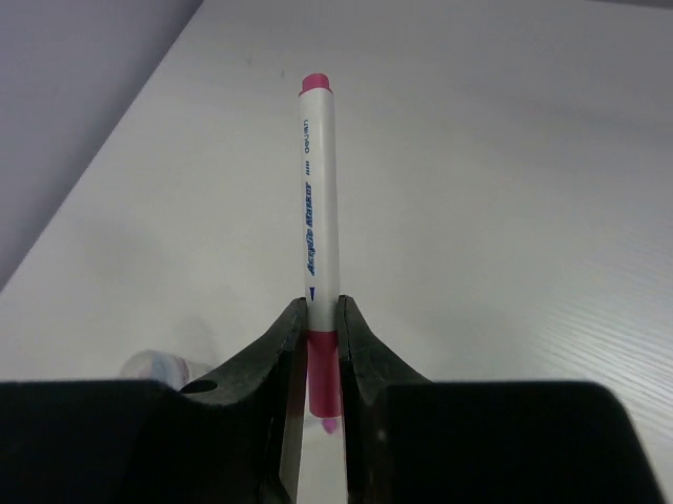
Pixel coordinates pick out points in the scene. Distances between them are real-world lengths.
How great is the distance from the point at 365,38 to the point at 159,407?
426 millimetres

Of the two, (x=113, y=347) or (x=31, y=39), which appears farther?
(x=31, y=39)

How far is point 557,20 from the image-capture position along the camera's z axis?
33.3 centimetres

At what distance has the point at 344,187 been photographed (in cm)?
34.4

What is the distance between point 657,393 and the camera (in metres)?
0.23

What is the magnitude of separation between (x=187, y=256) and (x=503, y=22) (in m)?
0.34

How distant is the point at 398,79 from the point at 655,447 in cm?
31.9

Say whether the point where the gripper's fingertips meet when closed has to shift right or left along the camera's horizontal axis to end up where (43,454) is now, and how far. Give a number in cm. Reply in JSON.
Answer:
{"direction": "left", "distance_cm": 1.7}

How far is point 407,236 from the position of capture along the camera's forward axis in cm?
31.0

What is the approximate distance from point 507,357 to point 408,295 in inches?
2.96

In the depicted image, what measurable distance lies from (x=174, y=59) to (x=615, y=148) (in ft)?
1.52

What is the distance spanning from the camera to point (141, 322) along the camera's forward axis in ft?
1.19

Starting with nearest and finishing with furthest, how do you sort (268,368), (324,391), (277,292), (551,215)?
(268,368) → (324,391) → (551,215) → (277,292)

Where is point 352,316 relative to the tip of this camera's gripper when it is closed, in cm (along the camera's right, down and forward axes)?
(0.9, -0.1, -2.7)

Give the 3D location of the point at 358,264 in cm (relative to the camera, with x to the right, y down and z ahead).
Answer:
(1.5, 0.7, 31.5)

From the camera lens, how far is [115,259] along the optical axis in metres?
0.40

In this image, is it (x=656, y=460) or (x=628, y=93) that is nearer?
(x=656, y=460)

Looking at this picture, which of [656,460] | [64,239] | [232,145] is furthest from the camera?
[64,239]

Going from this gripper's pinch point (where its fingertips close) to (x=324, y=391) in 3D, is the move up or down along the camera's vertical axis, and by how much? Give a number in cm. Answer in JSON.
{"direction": "down", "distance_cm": 2.6}

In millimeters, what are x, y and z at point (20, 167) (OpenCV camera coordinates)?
(-345, -95, 445)

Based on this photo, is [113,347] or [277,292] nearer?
[277,292]

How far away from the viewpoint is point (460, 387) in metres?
0.03

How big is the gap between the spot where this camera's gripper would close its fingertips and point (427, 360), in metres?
0.15

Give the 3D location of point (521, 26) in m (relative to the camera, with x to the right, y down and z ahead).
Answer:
(0.152, -0.190, 0.342)

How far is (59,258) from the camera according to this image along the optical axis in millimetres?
429

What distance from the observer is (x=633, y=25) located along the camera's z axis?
12.19 inches

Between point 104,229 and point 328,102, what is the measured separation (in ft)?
1.18
